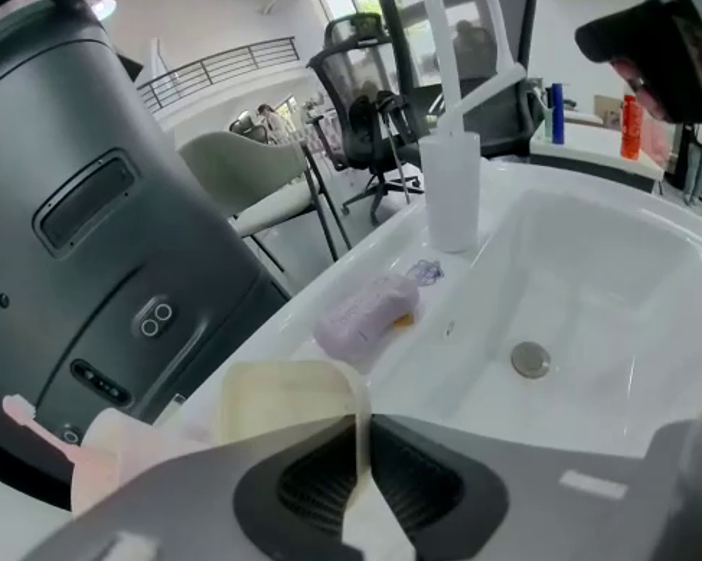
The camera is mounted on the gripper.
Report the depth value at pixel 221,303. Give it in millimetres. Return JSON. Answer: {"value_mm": 295}
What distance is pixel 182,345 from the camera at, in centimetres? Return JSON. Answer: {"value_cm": 24.7}
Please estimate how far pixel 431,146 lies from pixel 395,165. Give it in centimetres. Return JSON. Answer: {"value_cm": 124.6}
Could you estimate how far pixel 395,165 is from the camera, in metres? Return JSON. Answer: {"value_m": 1.250}
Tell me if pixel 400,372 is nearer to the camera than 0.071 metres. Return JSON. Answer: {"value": false}
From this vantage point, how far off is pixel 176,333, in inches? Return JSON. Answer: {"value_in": 9.5}
